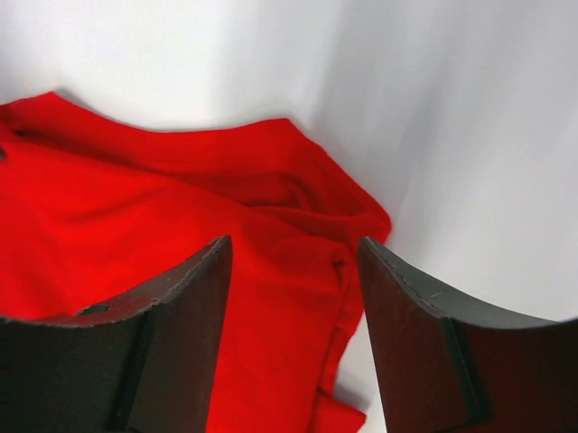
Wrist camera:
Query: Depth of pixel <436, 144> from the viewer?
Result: Depth: 0.164 meters.
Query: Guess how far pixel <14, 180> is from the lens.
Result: I'd estimate 0.216 meters.
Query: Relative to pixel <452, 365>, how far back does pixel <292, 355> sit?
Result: Approximately 0.131 meters.
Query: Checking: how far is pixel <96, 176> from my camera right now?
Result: Approximately 0.207 meters.
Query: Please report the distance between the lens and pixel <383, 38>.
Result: 0.162 meters or so.
